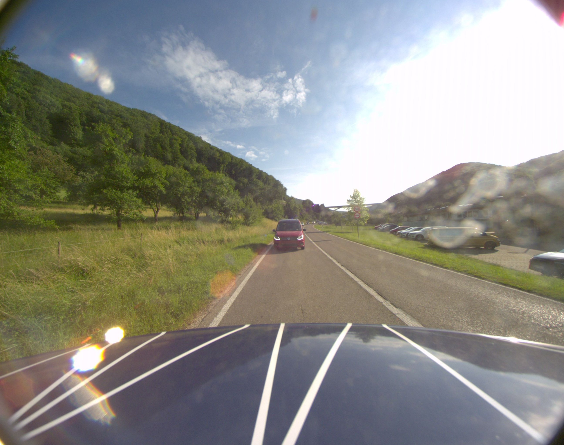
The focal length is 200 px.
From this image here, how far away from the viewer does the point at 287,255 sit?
33.1ft

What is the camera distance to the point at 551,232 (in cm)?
2160

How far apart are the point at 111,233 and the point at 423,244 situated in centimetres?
2816

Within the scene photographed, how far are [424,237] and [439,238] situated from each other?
8.51 meters

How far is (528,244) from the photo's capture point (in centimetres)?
1879

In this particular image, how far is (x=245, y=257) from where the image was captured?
8632mm

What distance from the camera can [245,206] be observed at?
34152mm

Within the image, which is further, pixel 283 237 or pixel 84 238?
pixel 84 238

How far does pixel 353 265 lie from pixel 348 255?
218 centimetres

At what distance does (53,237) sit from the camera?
12228mm

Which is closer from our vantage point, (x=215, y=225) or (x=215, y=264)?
(x=215, y=264)

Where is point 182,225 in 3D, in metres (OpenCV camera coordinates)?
(-10.88, 0.05, 21.52)

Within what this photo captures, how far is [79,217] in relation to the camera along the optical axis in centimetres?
2004

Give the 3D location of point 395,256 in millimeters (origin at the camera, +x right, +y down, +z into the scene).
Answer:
(5239, 1486, 9242)

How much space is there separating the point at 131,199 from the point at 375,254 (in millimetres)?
18888

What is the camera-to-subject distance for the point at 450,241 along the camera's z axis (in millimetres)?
17543

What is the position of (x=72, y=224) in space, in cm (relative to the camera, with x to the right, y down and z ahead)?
(-1863, -4, 1752)

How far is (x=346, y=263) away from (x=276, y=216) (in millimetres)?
52223

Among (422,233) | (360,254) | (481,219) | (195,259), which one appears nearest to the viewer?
(195,259)

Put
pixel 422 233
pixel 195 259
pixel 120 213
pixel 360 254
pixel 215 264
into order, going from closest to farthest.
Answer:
pixel 215 264 < pixel 195 259 < pixel 360 254 < pixel 120 213 < pixel 422 233

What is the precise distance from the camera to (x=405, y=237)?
30.5m

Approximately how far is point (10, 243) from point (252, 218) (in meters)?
25.5
